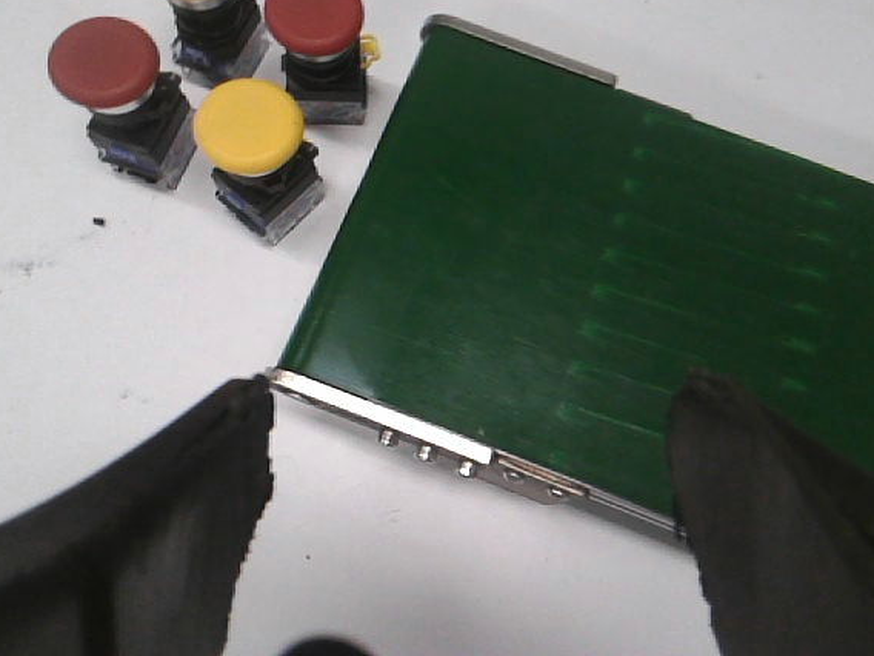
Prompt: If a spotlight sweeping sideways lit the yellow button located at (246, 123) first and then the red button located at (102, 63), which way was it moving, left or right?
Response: left

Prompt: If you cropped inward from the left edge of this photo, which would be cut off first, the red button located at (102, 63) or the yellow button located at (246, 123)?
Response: the red button

